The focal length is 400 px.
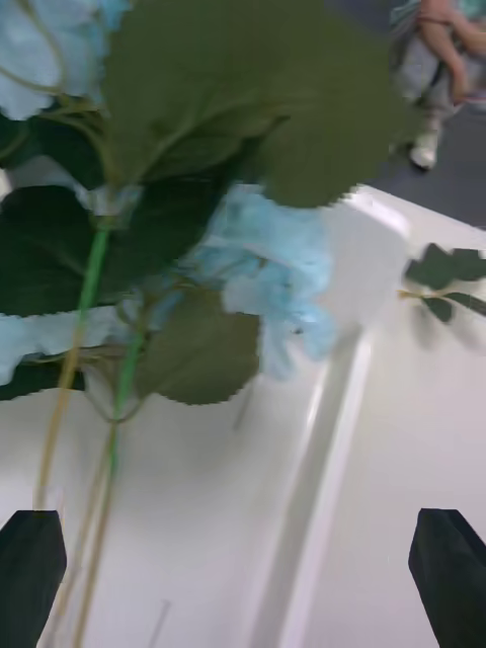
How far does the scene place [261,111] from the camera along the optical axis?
4.45 inches

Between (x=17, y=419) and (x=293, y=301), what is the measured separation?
176 mm

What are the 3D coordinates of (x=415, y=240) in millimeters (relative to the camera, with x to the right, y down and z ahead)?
(184, -88, 415)

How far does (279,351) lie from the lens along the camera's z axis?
18.6cm

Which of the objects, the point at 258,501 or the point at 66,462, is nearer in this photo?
the point at 66,462

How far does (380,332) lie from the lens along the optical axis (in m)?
0.35

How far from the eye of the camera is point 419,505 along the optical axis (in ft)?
0.97

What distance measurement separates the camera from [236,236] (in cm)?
18.2

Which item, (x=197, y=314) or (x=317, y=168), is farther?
(x=197, y=314)

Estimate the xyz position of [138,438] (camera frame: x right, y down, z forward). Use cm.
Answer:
(-6.4, 7.2, 24.8)

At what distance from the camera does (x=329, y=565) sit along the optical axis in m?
0.26

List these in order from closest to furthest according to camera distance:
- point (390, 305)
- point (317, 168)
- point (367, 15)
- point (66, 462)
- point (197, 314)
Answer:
1. point (317, 168)
2. point (197, 314)
3. point (66, 462)
4. point (390, 305)
5. point (367, 15)

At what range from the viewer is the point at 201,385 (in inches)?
9.73

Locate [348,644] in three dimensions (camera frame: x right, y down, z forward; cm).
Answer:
(6.8, 20.1, 24.6)

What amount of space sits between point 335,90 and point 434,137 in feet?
6.18

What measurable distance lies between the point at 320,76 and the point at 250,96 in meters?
0.02

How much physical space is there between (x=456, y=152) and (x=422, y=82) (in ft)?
1.28

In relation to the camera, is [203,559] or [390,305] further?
[390,305]

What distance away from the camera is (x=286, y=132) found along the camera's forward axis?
4.52 inches

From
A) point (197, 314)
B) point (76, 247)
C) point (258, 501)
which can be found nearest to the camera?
point (76, 247)

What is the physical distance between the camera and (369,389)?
32.5 cm

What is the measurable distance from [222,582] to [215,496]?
47 millimetres

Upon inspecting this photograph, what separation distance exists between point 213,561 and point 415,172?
1806 mm
